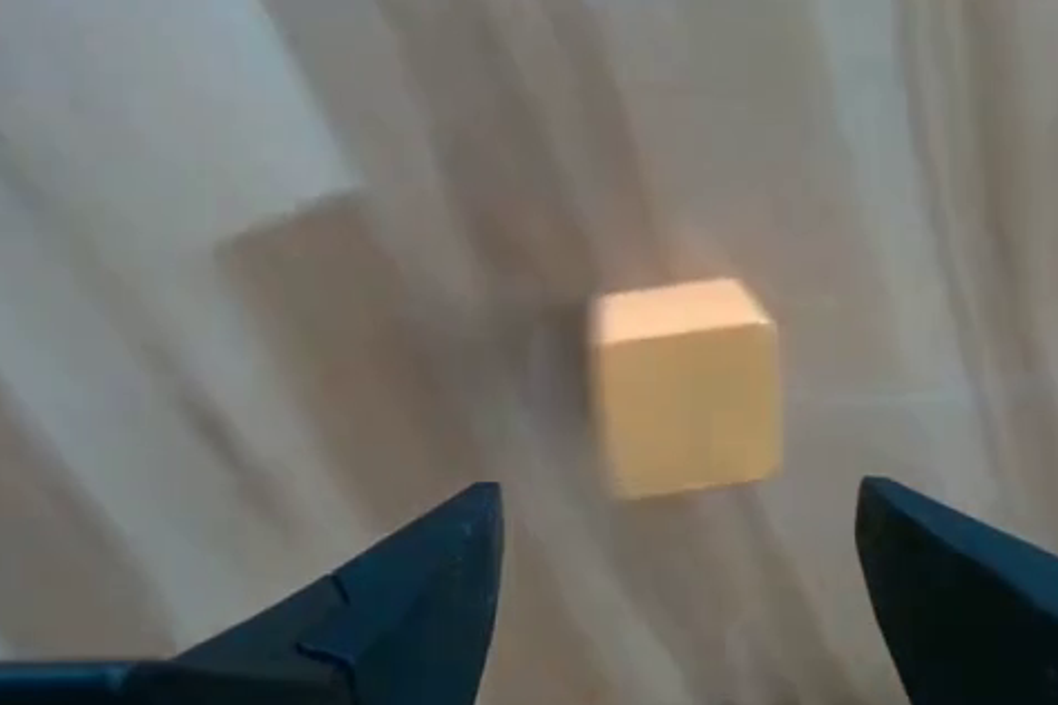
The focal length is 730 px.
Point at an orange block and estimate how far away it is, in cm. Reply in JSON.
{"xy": [681, 337], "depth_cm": 12.0}
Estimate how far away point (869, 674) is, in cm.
18.3
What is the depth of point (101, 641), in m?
0.17
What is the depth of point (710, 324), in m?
0.12
